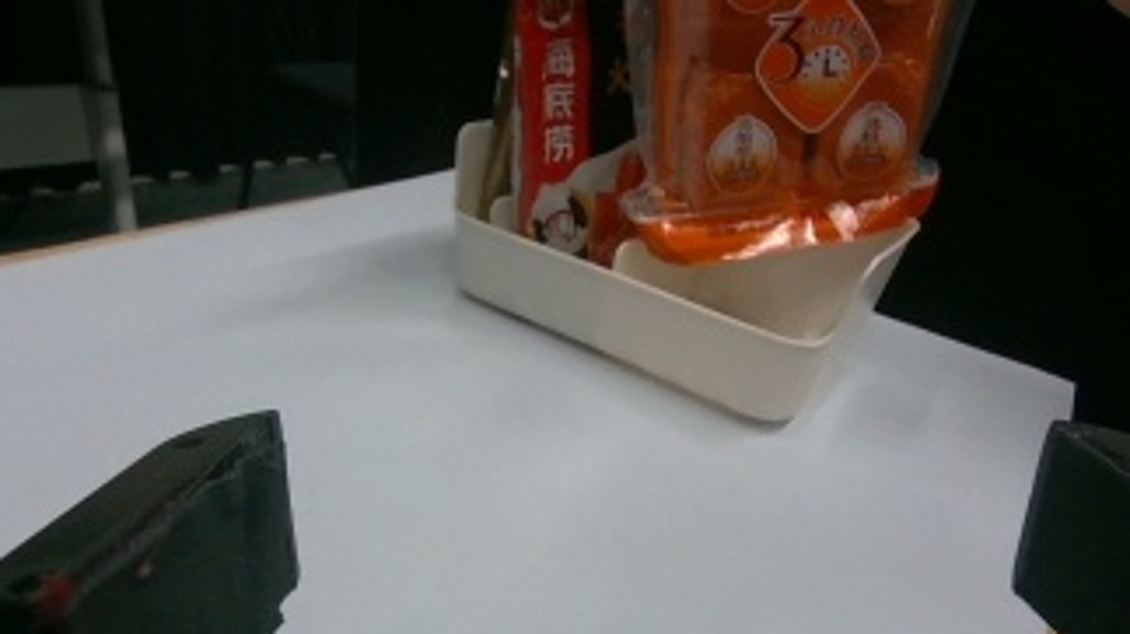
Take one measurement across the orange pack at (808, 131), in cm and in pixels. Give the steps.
Real size ≈ 13.0 cm
Edges: (638, 131), (921, 131)
Apparent size = 921 − 638 = 283 px
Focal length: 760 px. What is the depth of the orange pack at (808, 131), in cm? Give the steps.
Depth = focal length × real size ÷ apparent size = 760 × 13.0 ÷ 283 = 34.9 cm
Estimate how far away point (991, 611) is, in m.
0.295
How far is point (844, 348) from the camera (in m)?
0.412
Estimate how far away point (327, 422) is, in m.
0.323
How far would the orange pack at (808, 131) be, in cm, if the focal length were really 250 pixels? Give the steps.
Depth = focal length × real size ÷ apparent size = 250 × 13.0 ÷ 283 = 11.5 cm
